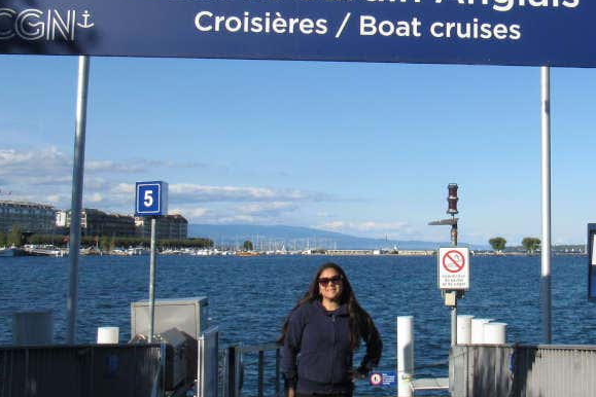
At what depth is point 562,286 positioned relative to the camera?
70662 millimetres

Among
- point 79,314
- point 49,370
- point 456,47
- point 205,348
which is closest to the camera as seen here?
point 205,348

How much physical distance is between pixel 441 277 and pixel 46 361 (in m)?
9.72

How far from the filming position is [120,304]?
50563 mm

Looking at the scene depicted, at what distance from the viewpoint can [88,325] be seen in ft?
118

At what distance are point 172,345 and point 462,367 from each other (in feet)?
15.3

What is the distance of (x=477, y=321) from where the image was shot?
15728 millimetres

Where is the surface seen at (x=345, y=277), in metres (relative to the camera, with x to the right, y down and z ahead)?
(0.33, 0.55, 6.16)

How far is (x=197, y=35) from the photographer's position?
275 inches

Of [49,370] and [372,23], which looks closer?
[372,23]

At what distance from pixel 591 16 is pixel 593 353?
2.76m

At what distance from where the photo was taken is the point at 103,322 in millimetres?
38408

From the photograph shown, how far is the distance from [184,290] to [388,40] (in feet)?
191

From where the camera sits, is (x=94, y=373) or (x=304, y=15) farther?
(x=94, y=373)

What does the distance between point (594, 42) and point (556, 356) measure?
3.09 metres

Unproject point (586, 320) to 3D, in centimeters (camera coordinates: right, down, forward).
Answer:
(1190, 505, 3538)

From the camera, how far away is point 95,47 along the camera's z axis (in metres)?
7.00

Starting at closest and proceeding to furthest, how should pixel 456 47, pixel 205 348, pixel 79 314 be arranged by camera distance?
1. pixel 205 348
2. pixel 456 47
3. pixel 79 314

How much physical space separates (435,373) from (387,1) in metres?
16.5

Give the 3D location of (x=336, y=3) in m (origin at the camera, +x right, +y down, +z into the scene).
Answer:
(0.30, -1.52, 6.95)

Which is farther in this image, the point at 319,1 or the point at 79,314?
the point at 79,314

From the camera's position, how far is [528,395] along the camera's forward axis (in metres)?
9.28

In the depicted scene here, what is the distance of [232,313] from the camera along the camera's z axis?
4240cm
